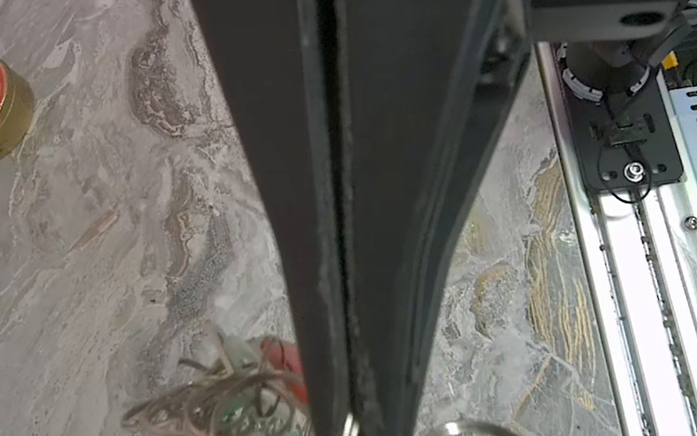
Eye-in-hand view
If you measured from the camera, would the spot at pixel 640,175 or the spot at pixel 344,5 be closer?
The spot at pixel 344,5, by the look of it.

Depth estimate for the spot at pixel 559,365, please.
Maybe 0.44 m.

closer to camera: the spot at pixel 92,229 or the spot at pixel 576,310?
That's the spot at pixel 576,310.

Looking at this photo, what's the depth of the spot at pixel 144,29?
That's 0.59 m.

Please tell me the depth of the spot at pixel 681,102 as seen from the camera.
Estimated at 0.47 m.

